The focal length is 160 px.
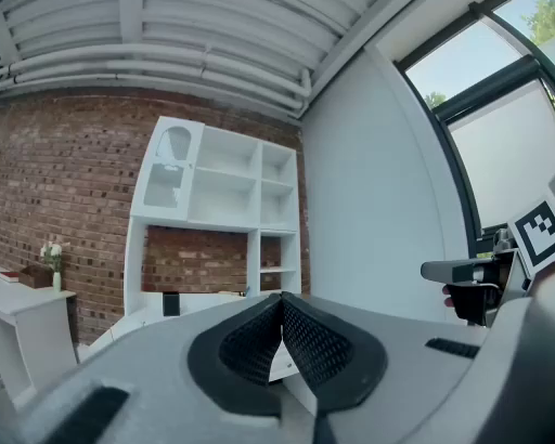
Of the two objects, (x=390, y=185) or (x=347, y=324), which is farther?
(x=390, y=185)

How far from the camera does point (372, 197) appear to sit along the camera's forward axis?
96.6 centimetres

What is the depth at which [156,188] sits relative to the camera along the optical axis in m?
0.733

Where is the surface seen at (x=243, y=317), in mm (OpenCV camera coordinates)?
(-18, 51, 79)

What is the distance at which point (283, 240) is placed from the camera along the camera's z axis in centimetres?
123.8

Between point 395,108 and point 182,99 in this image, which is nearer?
point 395,108

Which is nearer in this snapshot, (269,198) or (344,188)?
(344,188)

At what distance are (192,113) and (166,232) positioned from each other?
106.4 centimetres

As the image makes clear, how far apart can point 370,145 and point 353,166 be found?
0.188m

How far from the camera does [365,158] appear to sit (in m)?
1.009

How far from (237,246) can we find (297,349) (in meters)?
1.148

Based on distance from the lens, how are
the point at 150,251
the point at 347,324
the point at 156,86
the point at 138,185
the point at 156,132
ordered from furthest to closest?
the point at 156,86
the point at 150,251
the point at 156,132
the point at 138,185
the point at 347,324

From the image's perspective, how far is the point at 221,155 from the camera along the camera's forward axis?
1.160 metres

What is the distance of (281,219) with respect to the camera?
126.6 cm

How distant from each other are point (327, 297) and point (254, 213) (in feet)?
2.870

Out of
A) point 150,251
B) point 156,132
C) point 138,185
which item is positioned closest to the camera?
point 138,185

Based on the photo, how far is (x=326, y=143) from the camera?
136.3 centimetres

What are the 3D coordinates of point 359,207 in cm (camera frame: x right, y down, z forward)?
(56.0, -9.6, 105.4)

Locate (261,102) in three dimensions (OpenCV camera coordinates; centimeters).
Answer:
(-15.0, -116.0, 135.5)

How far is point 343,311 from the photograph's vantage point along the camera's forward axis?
83mm

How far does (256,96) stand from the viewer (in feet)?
4.310

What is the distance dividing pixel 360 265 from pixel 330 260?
11.04 inches

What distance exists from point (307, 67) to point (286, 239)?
69.06 inches
